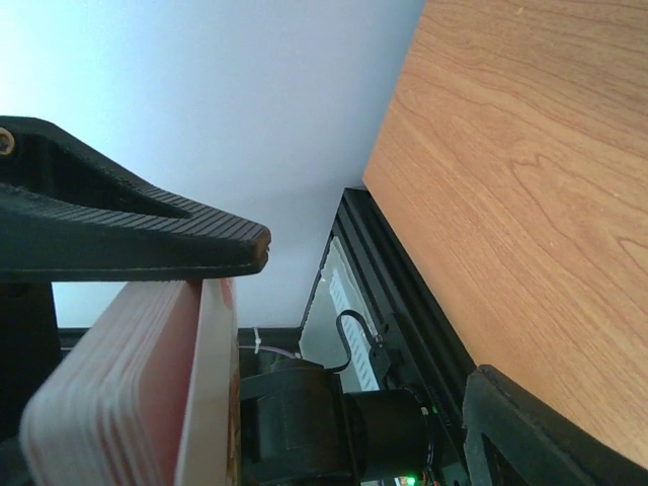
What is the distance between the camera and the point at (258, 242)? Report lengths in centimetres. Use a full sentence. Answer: The camera sees the point at (258, 242) at a depth of 6.9 cm.
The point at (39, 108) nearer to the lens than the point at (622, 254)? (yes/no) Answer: No.
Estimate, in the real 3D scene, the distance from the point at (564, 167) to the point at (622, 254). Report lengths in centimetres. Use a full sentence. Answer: The real-world distance between the point at (564, 167) and the point at (622, 254) is approximately 5.7 cm.
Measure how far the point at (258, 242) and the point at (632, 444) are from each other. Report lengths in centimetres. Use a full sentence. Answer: The Euclidean distance from the point at (258, 242) to the point at (632, 444) measures 20.0 cm.
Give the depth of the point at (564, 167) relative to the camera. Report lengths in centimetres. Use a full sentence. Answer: From the viewpoint of this photo, the point at (564, 167) is 21.4 cm away.
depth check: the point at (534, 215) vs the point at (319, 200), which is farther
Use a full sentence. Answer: Of the point at (534, 215) and the point at (319, 200), the one farther from the camera is the point at (319, 200).
